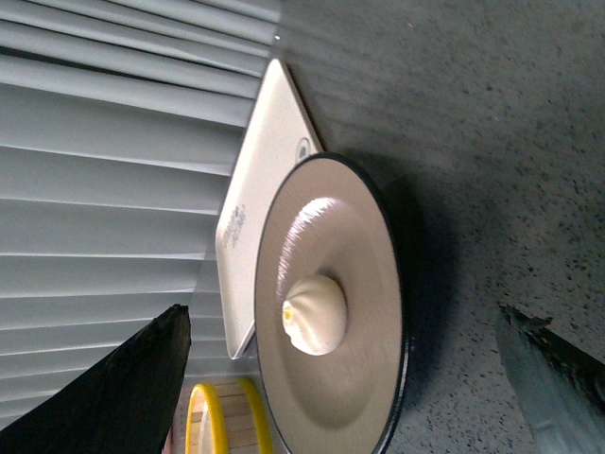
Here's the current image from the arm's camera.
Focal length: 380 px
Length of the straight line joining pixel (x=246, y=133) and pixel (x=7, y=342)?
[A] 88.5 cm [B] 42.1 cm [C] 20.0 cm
[A]
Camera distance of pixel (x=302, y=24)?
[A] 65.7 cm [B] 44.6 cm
[B]
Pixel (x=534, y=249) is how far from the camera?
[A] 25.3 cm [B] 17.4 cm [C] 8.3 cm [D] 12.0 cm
[B]
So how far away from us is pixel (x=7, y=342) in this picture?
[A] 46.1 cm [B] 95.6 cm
[B]
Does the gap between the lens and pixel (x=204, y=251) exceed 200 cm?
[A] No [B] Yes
[A]
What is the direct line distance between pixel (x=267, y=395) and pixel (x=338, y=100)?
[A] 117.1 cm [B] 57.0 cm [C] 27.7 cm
[C]
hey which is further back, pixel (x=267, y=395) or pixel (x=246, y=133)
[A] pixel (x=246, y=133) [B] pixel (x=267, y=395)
[A]
